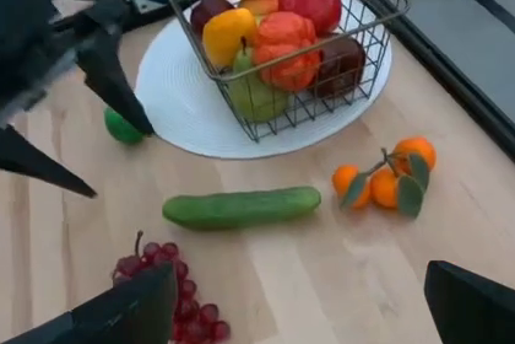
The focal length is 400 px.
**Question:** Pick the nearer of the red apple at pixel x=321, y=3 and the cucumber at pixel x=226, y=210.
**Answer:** cucumber

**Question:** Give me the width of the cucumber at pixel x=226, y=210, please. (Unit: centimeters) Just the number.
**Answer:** 3.5

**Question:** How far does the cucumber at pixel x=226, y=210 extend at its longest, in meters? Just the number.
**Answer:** 0.161

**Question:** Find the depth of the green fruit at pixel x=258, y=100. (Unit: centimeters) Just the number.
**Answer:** 46.0

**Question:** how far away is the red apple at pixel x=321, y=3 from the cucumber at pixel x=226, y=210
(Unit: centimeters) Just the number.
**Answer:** 27.5

